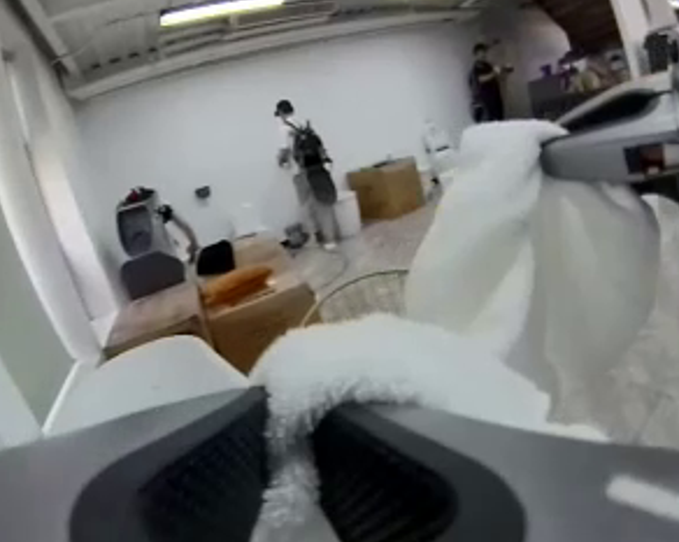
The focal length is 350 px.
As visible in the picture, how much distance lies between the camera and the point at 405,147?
4834mm

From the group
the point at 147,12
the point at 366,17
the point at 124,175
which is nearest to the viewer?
the point at 147,12

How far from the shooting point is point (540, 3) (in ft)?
13.390

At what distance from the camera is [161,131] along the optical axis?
3.315m

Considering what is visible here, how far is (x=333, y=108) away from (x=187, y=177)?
6.851 ft

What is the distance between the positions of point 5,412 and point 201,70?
3899 mm

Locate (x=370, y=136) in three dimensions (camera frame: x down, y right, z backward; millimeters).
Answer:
(-1816, 465, -4536)

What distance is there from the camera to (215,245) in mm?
2137

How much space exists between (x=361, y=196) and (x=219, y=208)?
5.920 ft

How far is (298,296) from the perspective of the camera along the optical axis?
177.0 centimetres

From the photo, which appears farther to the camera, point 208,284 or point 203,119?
point 203,119

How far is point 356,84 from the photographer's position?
429.2 centimetres

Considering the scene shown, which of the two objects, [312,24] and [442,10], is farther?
[442,10]

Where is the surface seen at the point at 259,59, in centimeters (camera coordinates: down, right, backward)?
(-255.7, -90.6, -364.0)

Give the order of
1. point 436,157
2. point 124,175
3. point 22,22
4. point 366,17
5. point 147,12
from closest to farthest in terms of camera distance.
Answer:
point 22,22, point 147,12, point 124,175, point 366,17, point 436,157

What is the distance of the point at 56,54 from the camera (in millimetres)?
2081

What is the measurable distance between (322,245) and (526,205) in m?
3.757

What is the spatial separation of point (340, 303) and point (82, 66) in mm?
3634

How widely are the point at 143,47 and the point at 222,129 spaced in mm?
1325

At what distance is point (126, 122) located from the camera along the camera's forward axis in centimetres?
311.1

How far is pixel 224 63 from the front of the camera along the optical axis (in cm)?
346.5

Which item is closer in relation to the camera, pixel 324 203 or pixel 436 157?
pixel 324 203

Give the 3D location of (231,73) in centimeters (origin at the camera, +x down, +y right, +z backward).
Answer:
(-232.1, -121.8, -352.6)
